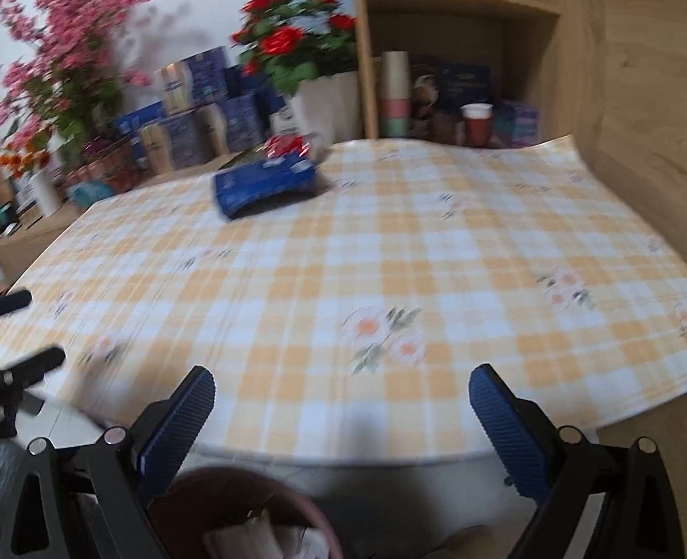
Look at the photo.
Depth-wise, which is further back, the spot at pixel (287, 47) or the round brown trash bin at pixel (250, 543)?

the spot at pixel (287, 47)

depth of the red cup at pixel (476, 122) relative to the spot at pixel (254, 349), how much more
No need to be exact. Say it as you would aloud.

fourteen inches

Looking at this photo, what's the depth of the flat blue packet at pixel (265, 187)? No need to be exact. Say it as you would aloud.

sixteen inches

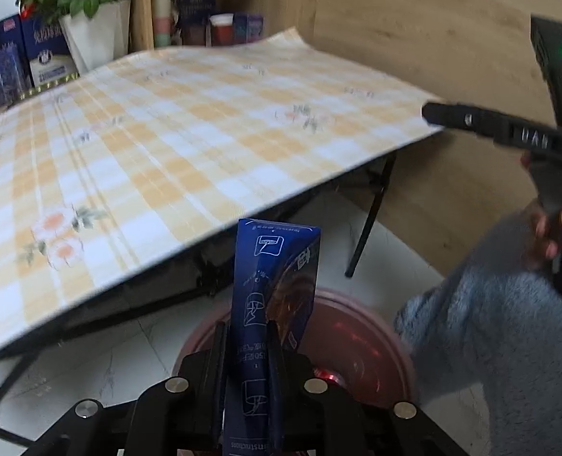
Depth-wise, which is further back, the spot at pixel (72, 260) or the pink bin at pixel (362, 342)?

the pink bin at pixel (362, 342)

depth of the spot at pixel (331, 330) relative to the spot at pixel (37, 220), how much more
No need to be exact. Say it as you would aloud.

eight inches

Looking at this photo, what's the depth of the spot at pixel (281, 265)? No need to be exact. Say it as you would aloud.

five inches

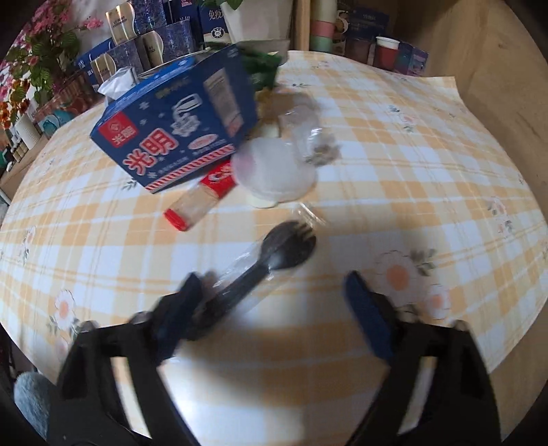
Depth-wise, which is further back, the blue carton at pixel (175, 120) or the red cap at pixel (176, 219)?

the red cap

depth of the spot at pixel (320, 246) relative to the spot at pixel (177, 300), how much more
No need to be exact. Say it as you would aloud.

two inches

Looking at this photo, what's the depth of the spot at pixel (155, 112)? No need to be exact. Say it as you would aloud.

four inches

